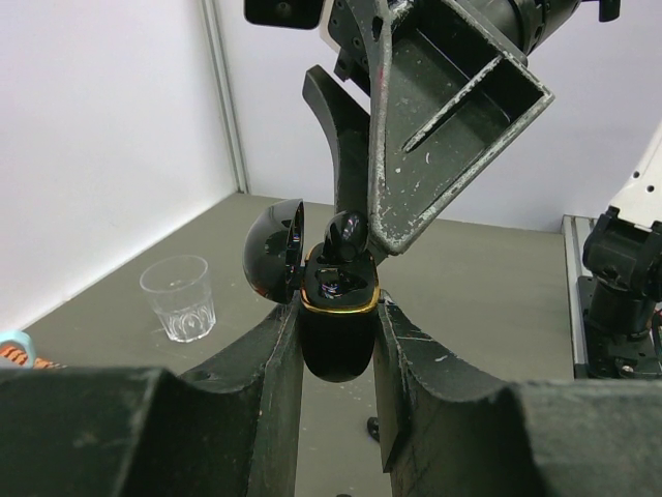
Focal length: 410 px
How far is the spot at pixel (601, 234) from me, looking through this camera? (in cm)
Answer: 43.6 centimetres.
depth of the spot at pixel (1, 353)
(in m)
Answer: 0.508 metres.
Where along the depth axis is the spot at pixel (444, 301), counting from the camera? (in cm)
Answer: 56.9 centimetres.
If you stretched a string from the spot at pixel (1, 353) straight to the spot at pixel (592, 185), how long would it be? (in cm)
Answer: 94.0 centimetres.
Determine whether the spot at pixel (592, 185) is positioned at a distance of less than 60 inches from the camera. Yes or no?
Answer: Yes.
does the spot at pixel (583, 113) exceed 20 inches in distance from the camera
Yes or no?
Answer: Yes.
